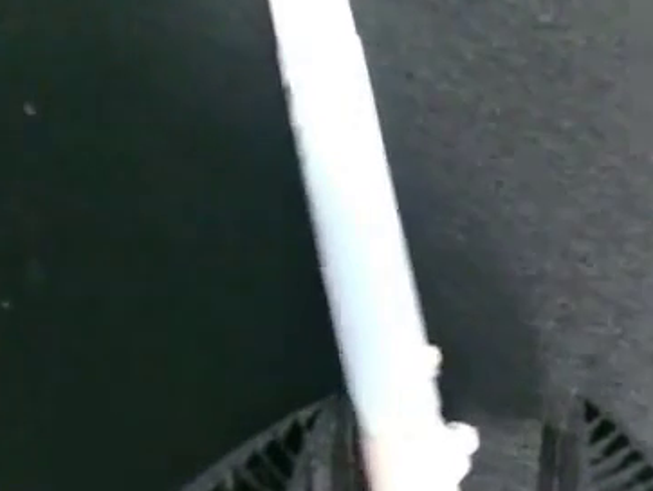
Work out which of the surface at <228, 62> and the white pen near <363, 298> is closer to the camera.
The white pen near <363, 298>.
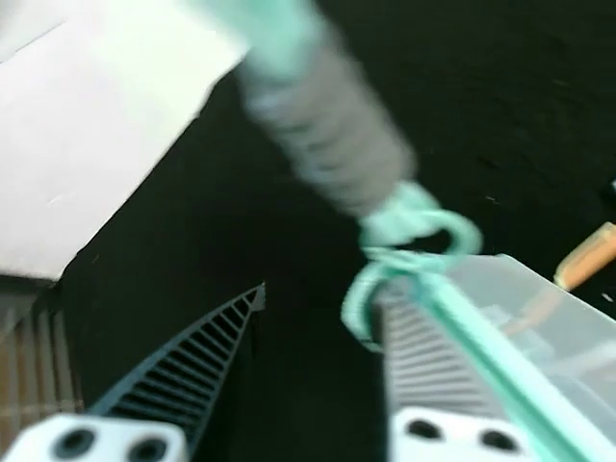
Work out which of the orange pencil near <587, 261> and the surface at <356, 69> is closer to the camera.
The orange pencil near <587, 261>.
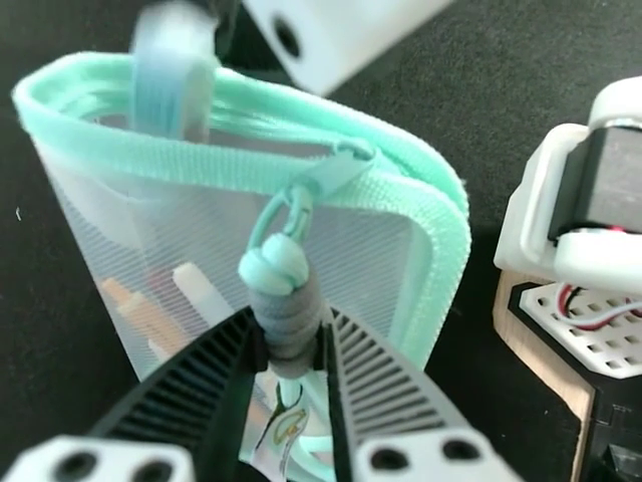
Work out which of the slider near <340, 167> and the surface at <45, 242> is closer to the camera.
The slider near <340, 167>.
